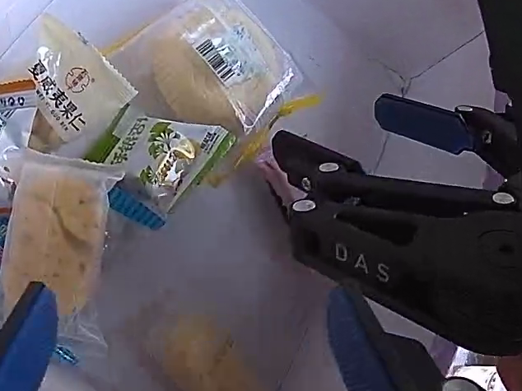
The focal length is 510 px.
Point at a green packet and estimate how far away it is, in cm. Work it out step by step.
Position in the image: (165, 156)
Endpoints: (116, 121), (190, 188)
Span in the image = sqrt((190 - 116)^2 + (188 - 121)^2) = 100 px
Real span ≈ 5.1 cm
Distance from the camera = focal length * real span / span in the image = 510 * 5.1 / 100 = 26.0 cm
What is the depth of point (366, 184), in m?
0.157
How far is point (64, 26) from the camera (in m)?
0.241
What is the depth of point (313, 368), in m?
0.260
